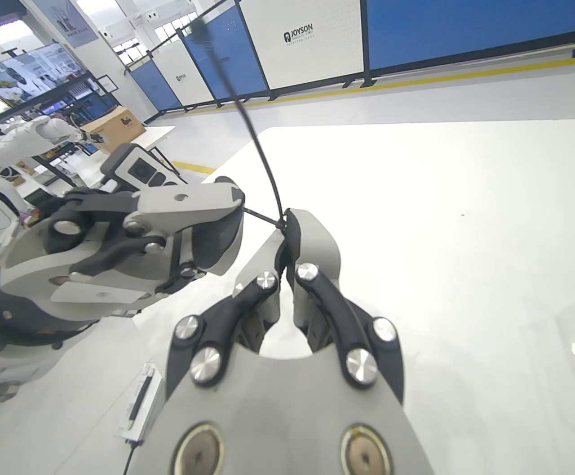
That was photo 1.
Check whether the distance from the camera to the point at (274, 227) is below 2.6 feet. yep
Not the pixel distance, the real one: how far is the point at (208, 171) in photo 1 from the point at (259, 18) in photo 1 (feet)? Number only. 6.0
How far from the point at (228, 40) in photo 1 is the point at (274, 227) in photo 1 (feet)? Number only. 11.3
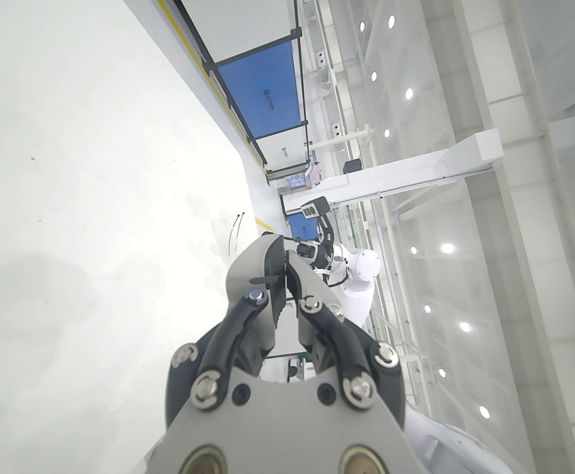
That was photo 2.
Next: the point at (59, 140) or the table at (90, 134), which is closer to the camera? point at (59, 140)
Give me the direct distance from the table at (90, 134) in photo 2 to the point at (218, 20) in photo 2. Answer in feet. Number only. 5.4
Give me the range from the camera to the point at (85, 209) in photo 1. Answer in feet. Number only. 0.3
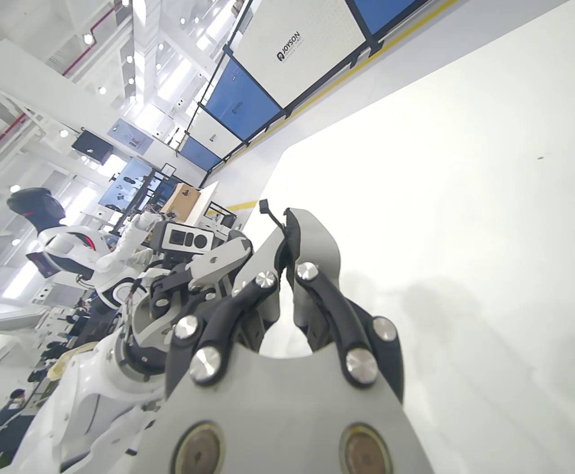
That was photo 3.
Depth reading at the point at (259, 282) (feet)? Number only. 0.3
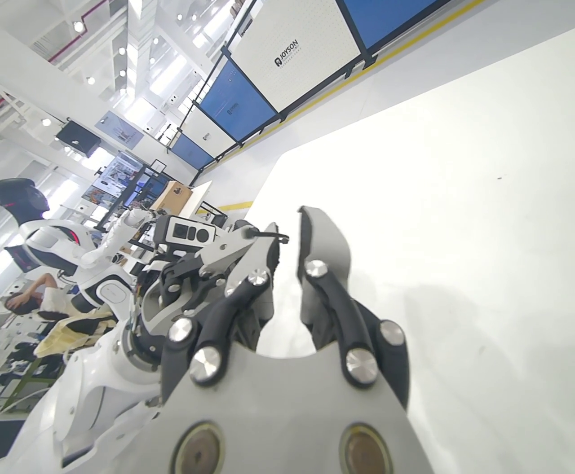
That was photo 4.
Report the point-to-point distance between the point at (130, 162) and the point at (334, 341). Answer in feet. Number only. 18.0
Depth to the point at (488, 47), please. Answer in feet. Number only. 4.0
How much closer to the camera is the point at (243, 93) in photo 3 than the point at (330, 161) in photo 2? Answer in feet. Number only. 3.8
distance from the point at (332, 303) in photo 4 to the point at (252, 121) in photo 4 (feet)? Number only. 12.4
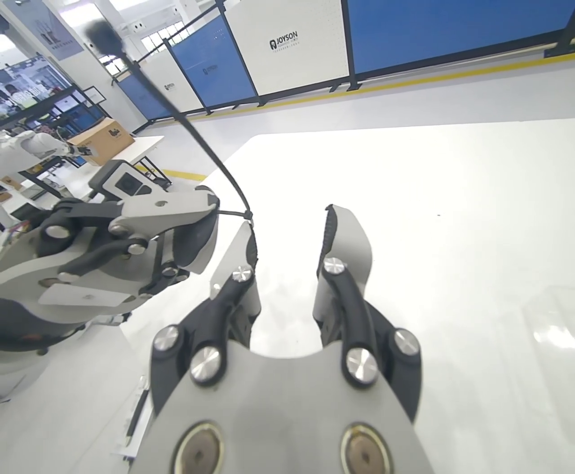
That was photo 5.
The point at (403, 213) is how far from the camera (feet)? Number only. 1.0
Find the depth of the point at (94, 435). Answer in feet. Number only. 2.8
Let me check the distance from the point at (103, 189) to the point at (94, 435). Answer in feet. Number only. 4.5
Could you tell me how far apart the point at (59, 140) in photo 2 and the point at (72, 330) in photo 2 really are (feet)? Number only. 0.5
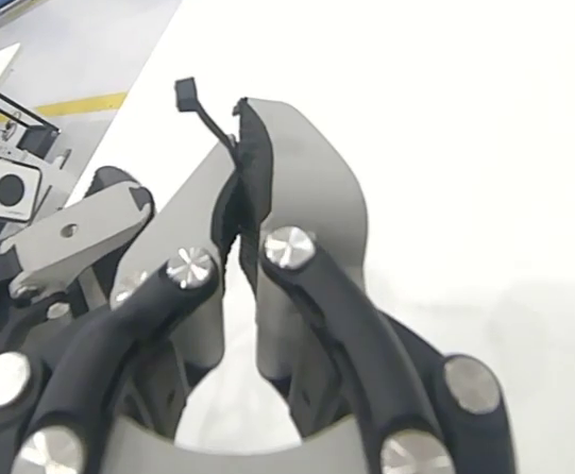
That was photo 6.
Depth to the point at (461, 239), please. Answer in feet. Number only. 0.9
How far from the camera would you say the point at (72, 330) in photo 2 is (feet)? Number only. 0.5
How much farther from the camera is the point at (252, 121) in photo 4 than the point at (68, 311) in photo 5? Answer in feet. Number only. 10.5
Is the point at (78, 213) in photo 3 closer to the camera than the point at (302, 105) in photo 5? nope
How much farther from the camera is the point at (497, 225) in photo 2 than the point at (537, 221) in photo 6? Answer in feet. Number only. 7.7
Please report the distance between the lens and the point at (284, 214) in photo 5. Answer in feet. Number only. 1.2
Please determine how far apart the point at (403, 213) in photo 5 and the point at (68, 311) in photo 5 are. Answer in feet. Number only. 1.1
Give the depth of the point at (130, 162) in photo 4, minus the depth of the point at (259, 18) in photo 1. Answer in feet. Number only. 6.0
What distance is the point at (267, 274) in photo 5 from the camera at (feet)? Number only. 1.0
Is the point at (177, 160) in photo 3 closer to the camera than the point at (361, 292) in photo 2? nope
